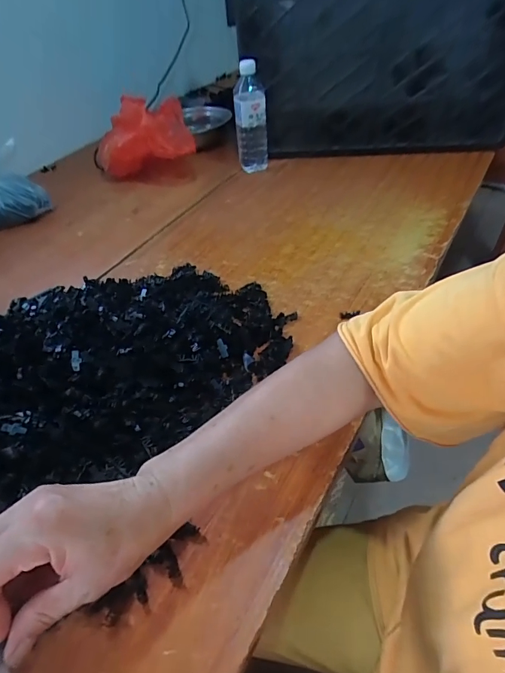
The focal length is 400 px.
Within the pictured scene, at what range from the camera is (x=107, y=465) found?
42.6cm

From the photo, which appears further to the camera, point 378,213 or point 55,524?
point 378,213

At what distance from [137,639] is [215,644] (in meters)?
0.067

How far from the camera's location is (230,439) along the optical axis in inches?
11.81

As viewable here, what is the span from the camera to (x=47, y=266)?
789mm

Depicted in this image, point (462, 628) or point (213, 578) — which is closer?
point (462, 628)

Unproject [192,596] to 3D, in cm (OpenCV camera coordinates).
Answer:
(-5.4, 23.2, 34.8)

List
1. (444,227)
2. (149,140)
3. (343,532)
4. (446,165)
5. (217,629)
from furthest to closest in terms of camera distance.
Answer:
(446,165), (149,140), (444,227), (343,532), (217,629)

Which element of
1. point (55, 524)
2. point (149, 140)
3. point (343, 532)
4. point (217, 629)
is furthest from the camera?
point (149, 140)

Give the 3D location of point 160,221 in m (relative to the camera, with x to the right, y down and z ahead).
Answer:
(-0.191, -0.239, 0.841)

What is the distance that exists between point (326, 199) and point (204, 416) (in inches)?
22.90

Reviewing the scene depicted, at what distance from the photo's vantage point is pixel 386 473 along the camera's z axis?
59.4 centimetres

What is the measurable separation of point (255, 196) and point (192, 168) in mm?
165

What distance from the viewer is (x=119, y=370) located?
0.466 m

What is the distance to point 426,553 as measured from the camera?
0.317 meters

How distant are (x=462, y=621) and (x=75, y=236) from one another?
860 mm

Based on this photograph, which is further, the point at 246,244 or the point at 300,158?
the point at 300,158

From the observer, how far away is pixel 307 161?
1.022 m

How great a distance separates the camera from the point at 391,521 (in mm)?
459

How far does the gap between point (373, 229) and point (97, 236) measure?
0.549 metres

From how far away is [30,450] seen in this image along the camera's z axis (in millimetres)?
426

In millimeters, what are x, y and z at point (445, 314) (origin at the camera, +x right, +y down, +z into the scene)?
(134, -15, 282)

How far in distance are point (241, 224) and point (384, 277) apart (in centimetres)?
31.9
